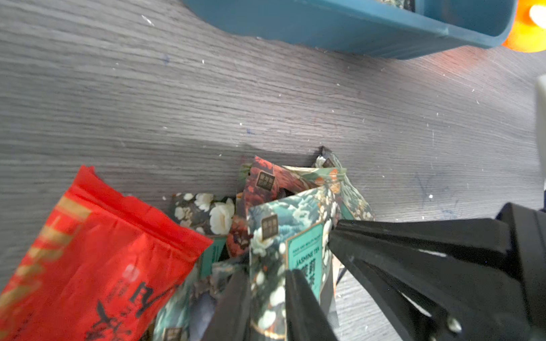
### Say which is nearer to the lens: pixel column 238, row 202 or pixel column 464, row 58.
Pixel column 238, row 202

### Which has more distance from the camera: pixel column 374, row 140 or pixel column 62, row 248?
Pixel column 374, row 140

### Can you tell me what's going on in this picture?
A black gripper is grasping a floral packet from a small pile on a grey wood-grain table, with a red packet beside it and a blue container at the top.

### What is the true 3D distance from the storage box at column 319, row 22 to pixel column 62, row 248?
0.133 meters

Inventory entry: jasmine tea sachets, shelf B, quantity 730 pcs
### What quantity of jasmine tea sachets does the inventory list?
730 pcs

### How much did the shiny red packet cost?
The photo doesn't show its price.

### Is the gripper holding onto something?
Yes, its black jaws are gripping a small floral-patterned packet.

